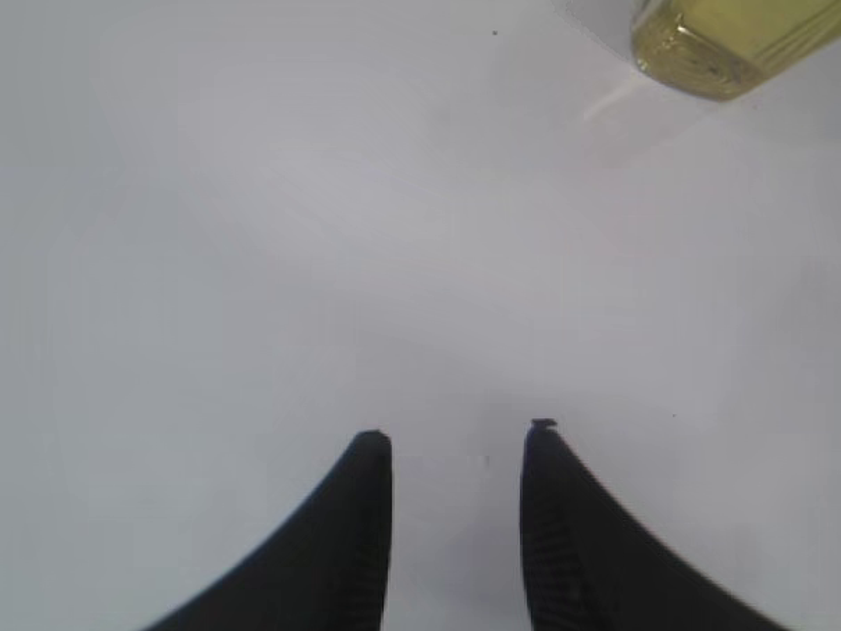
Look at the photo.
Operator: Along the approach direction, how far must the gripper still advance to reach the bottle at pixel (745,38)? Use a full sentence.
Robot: The bottle at pixel (745,38) lies ahead of the gripper tips, along the gripper axis, by 17.4 cm.
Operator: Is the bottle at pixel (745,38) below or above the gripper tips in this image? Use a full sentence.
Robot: In the image, the bottle at pixel (745,38) is above the gripper tips.
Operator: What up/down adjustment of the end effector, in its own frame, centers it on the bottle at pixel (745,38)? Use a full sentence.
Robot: The up/down offset of the bottle at pixel (745,38) from the tool axis, in the gripper's frame, is 7.2 cm up.
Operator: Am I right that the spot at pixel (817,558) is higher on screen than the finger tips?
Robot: No.
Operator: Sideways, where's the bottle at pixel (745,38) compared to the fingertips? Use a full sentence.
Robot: The lateral shift required before the jaws line up with the bottle at pixel (745,38) is 10.8 cm right.
